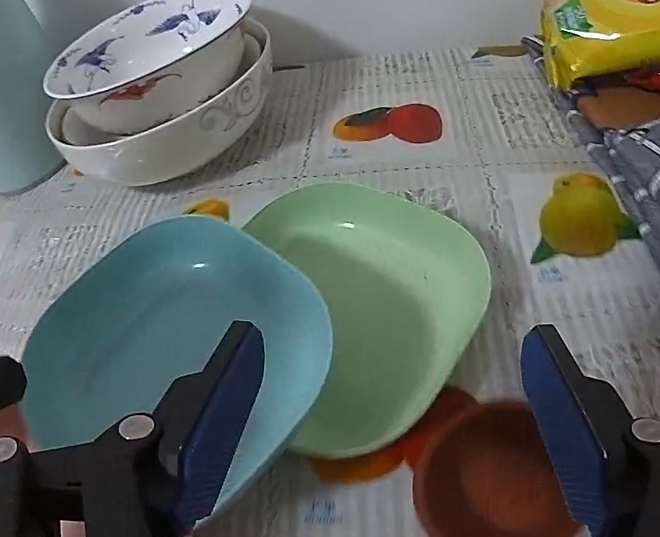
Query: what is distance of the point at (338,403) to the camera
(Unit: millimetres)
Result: 223 millimetres.
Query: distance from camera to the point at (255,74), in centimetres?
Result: 31.7 centimetres.
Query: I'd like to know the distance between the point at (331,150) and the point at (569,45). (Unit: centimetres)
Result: 19.6 centimetres.
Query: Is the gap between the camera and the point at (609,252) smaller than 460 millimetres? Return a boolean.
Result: True
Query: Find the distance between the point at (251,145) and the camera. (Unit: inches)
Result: 14.9 inches.
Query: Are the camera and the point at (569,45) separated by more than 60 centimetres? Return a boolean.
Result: False
